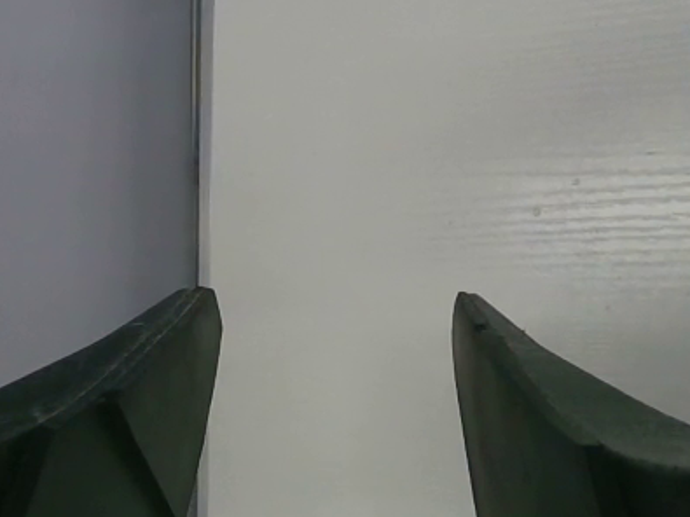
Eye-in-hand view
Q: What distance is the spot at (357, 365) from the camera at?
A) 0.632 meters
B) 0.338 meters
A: B) 0.338 meters
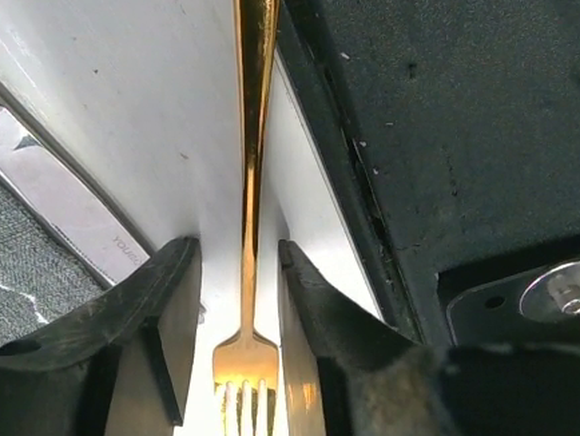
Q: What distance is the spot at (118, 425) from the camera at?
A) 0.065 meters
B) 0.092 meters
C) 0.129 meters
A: A) 0.065 meters
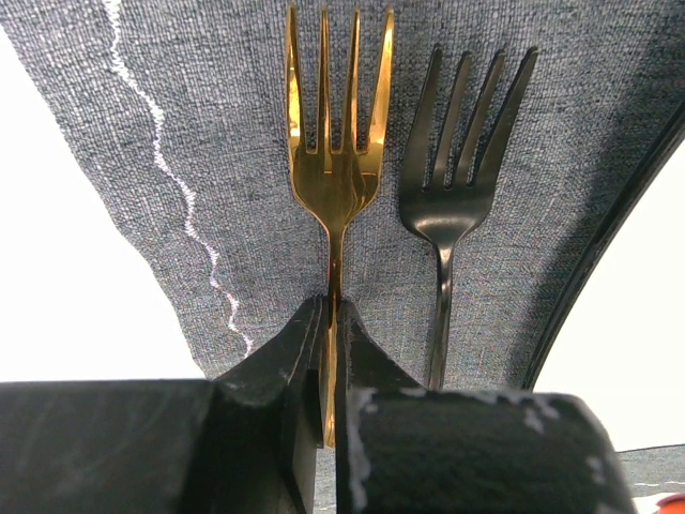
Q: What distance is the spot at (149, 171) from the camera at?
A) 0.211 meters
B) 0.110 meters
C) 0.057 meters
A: B) 0.110 meters
